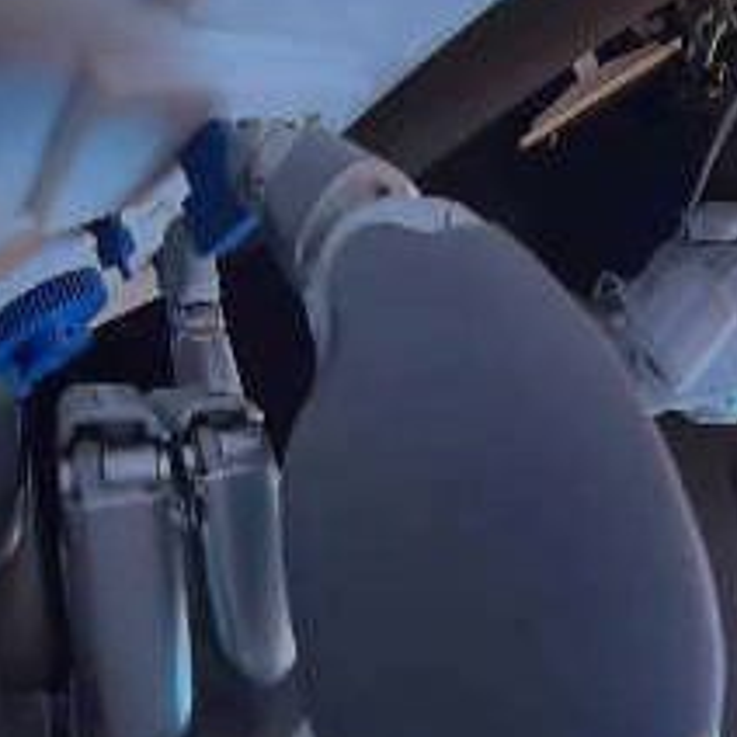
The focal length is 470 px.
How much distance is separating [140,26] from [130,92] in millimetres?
12

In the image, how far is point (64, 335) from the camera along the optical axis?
0.17 metres

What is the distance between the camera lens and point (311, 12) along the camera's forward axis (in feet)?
0.32

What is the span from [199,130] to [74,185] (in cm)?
3.7

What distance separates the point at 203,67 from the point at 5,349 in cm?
12.3

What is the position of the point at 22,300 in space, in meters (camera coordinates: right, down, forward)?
(-0.128, -0.019, 0.141)

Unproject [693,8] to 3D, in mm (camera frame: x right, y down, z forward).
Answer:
(1011, -836, 1061)

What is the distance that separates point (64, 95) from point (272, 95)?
0.217 ft

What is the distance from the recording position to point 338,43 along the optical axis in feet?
0.41

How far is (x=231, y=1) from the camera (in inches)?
3.02

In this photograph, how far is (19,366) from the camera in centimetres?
15.8

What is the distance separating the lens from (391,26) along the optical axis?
134 millimetres

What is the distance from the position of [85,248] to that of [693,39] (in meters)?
1.65

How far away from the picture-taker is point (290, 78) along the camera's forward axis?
0.409ft

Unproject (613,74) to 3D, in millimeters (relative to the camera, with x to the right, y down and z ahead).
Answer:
(744, -677, 1180)

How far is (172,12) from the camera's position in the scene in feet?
0.24

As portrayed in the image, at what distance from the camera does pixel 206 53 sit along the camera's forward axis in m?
0.09
